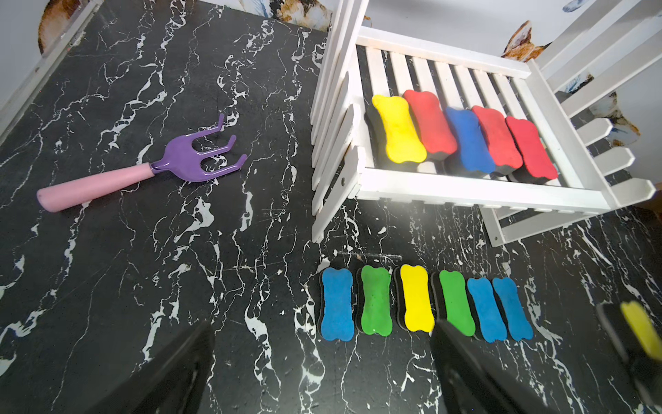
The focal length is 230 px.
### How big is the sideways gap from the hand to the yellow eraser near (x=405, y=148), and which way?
Close to 0.069 m to the right.

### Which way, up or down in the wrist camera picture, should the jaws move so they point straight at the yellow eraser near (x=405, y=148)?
Move the hand up.

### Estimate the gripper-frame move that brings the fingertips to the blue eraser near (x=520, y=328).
Shift 0.251 m to the right, 0.180 m down and 0.132 m forward.

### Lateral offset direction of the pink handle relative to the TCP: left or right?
It's left for the pink handle.

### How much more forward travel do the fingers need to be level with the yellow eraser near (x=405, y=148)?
0.130 m or so.

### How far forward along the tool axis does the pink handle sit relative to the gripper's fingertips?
Around 0.159 m to go.

